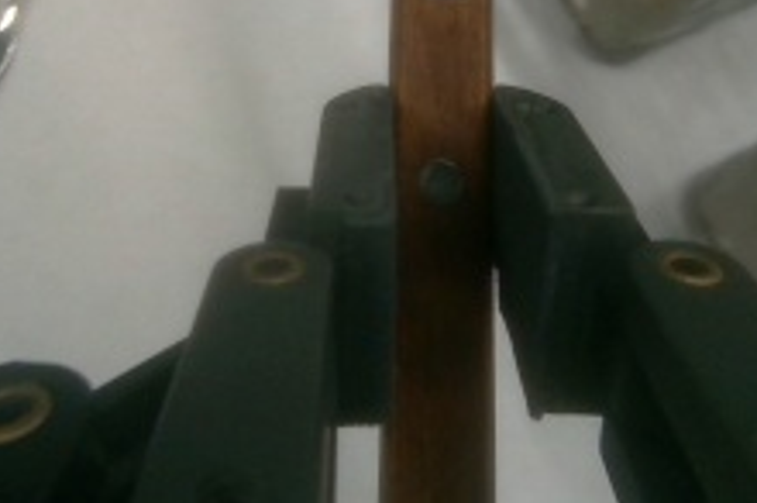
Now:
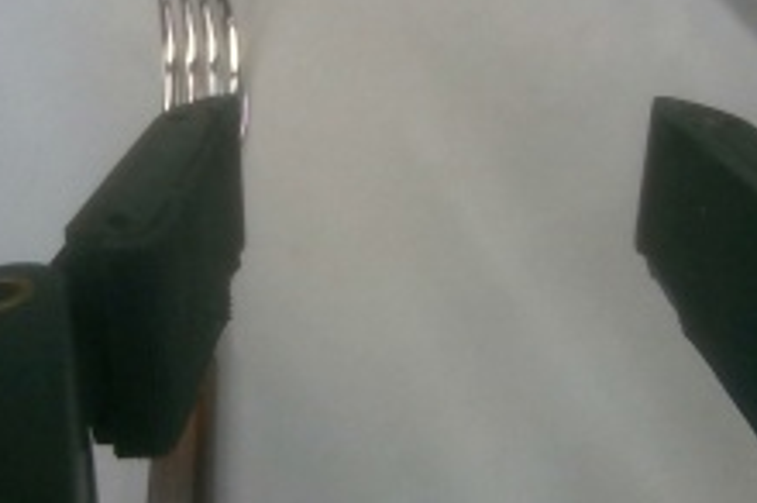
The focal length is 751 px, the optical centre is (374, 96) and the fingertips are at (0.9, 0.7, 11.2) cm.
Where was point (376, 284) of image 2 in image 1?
[108, 228]
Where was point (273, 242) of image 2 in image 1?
[12, 174]
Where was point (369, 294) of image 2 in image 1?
[100, 237]
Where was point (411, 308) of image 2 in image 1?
[137, 255]
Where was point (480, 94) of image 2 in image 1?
[244, 65]
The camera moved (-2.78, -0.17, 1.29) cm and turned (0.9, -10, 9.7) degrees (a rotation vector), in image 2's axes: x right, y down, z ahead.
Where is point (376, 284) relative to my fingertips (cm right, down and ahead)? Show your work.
Same point in image 1: (108, 228)
Lens distortion: small
With the camera's turn undone = (108, 228) rotated by (-0.9, 10, -9.7) degrees = (273, 265)
Parallax in x = 273 − 376 = -103 px
Pixels from centre = 273 − 374 = -101 px
Depth = (focal length × move right − pixels from centre × move ahead) ÷ parallax = (751 × (-2.78) − (-101) × 1.29) ÷ (-103) = (-2087.78 − (-130.29)) ÷ (-103) = -1957.49 ÷ (-103) = 19.0 cm
Right of the camera = (x − centre x) × depth ÷ focal length = (376 − 374) × 19.0 ÷ 751 = 0.1 cm
Down from the camera = (y − centre y) × depth ÷ focal length = (284 − 96) × 19.0 ÷ 751 = 4.8 cm
Offset = (right, down, depth) − fingertips = (0.1, 4.8, 19.0) − (0.9, 0.7, 11.2) = (-0.8, 4.1, 7.8) cm
Between the fingers? no
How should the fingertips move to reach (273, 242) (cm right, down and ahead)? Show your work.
Same point in image 1: (12, 174)
Lens distortion: small
With the camera's turn undone = (12, 174) rotated by (-0.9, 10, -9.7) degrees = (179, 226)
Parallax in x = 179 − 273 = -94 px
Pixels from centre = 179 − 374 = -195 px
Depth = (focal length × move right − pixels from centre × move ahead) ÷ parallax = (751 × (-2.78) − (-195) × 1.29) ÷ (-94) = (-2087.78 − (-251.55)) ÷ (-94) = -1836.23 ÷ (-94) = 19.5 cm
Right of the camera = (x − centre x) × depth ÷ focal length = (273 − 374) × 19.5 ÷ 751 = -2.6 cm
Down from the camera = (y − centre y) × depth ÷ focal length = (242 − 96) × 19.5 ÷ 751 = 3.8 cm
Offset = (right, down, depth) − fingertips = (-2.6, 3.8, 19.5) − (0.9, 0.7, 11.2) = (-3.5, 3.1, 8.3) cm
Between the fingers? no
